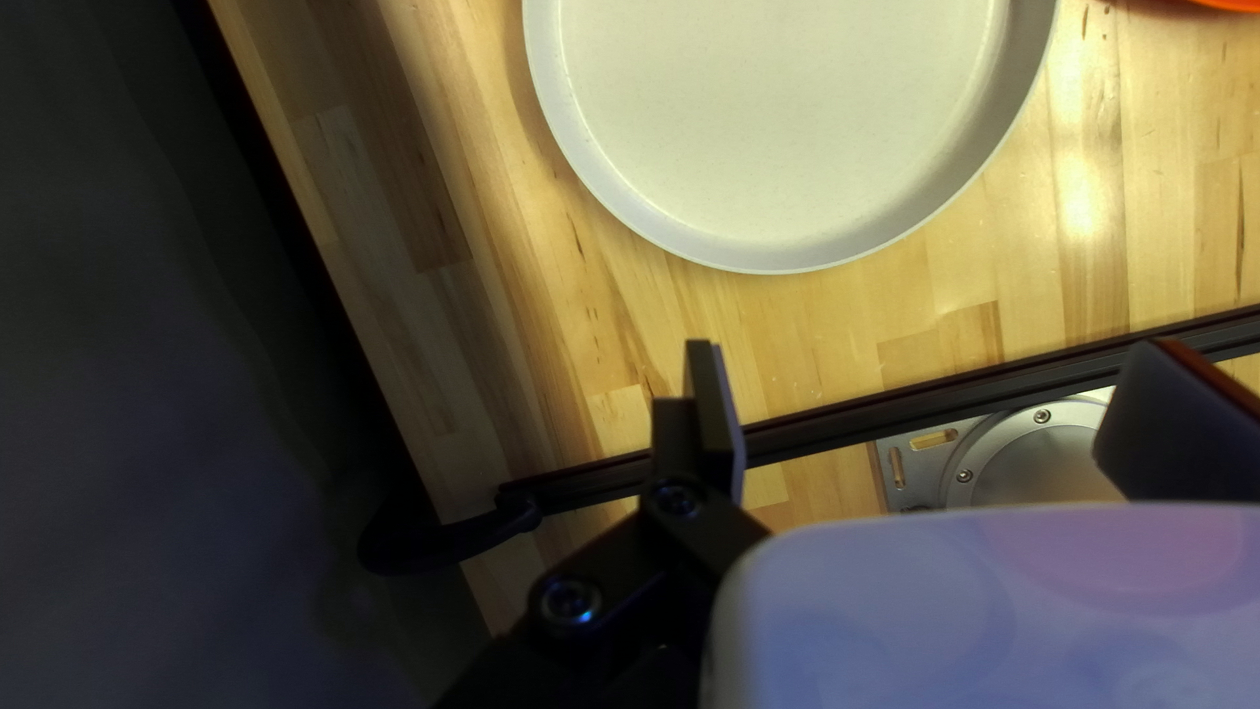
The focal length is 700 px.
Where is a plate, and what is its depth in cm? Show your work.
Location: (776, 127)
Endpoints: (554, 136), (1004, 136)
Size in pixels = 1004 - 554 = 450 px
Real size ≈ 22.4 cm
Depth = focal length * real size / size in pixels = 700 * 22.4 / 450 = 34.8 cm
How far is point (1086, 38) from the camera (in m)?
0.344
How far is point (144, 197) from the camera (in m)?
0.416
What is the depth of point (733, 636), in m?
0.070
